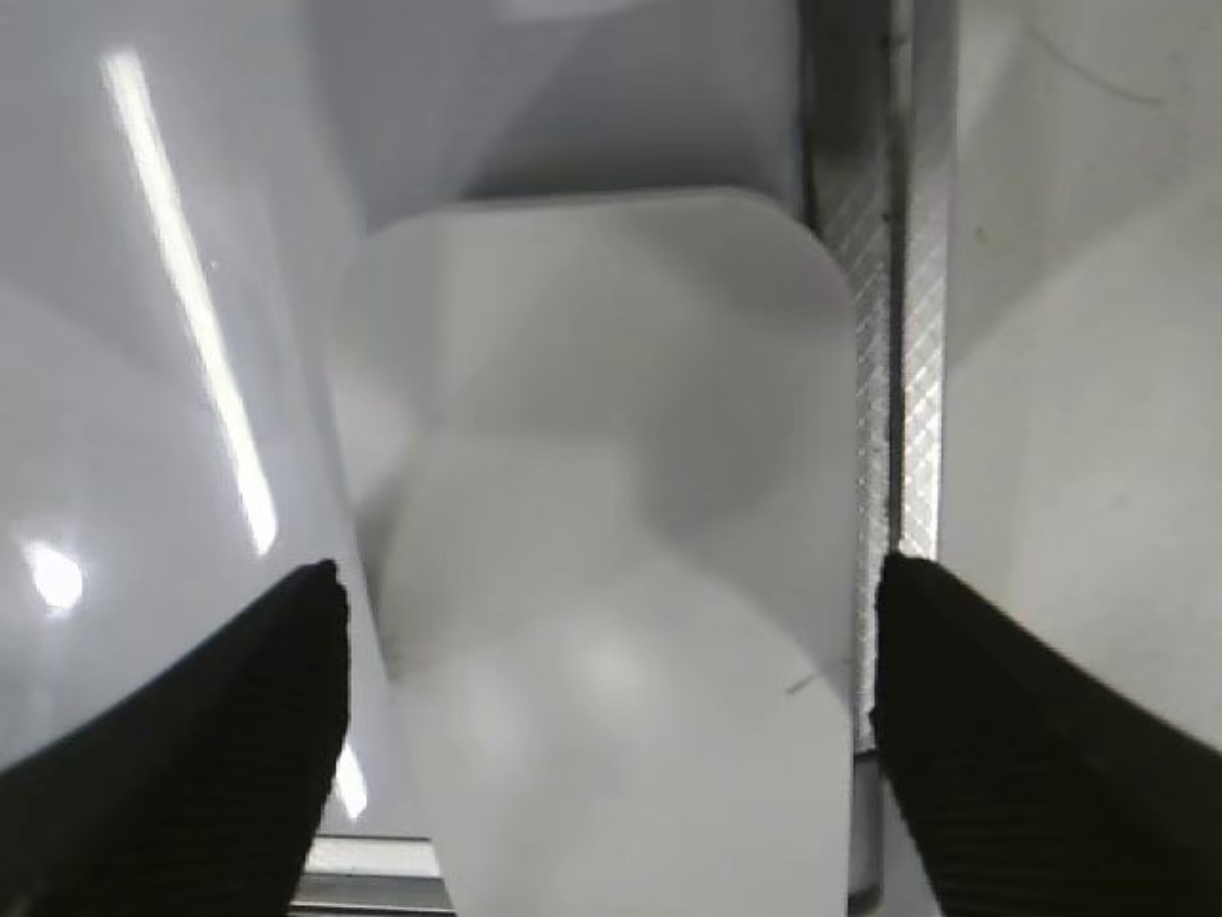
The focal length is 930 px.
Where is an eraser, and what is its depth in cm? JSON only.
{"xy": [611, 480], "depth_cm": 11.3}
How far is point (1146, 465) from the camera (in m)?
0.146
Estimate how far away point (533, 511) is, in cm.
11.5
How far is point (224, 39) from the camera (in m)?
0.127
